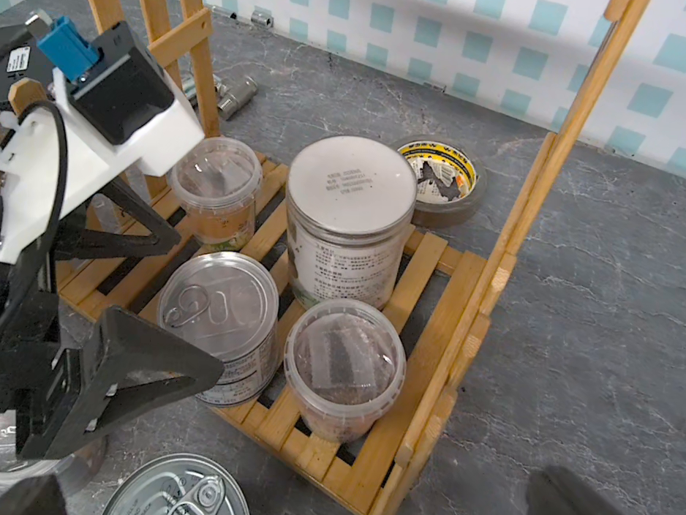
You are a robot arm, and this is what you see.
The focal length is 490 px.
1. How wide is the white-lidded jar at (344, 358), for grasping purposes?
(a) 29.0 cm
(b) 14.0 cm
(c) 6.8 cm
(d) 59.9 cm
(c)
